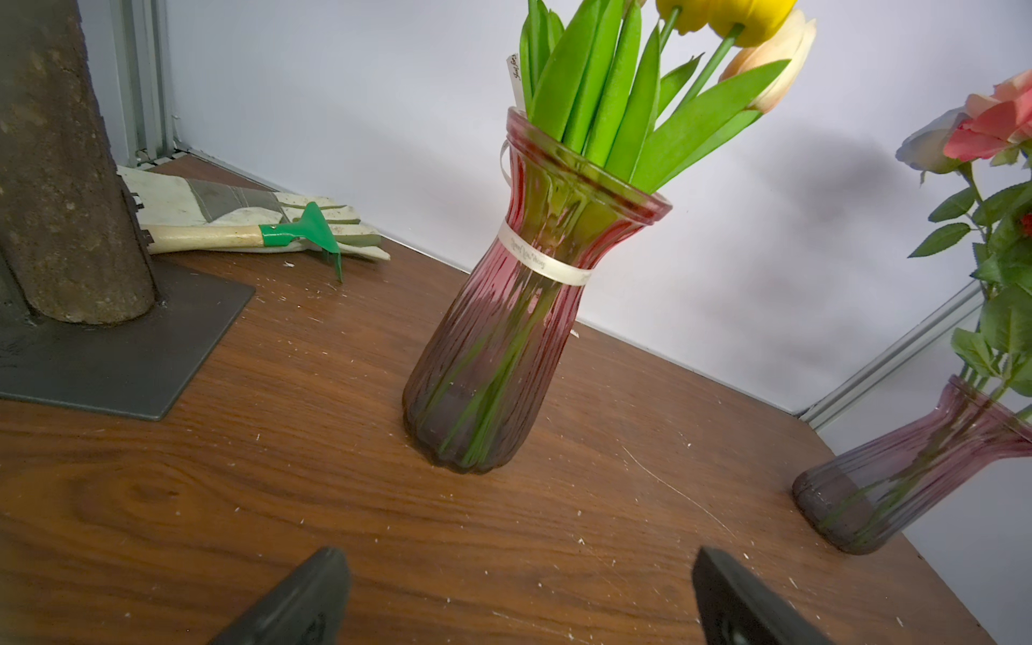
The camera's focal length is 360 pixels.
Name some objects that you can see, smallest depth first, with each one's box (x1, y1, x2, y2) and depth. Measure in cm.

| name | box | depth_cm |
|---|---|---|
| yellow tulip | [720, 9, 816, 113] | 17.9 |
| pink glass vase | [403, 109, 671, 472] | 23.9 |
| pink glass vase | [792, 376, 1032, 555] | 43.6 |

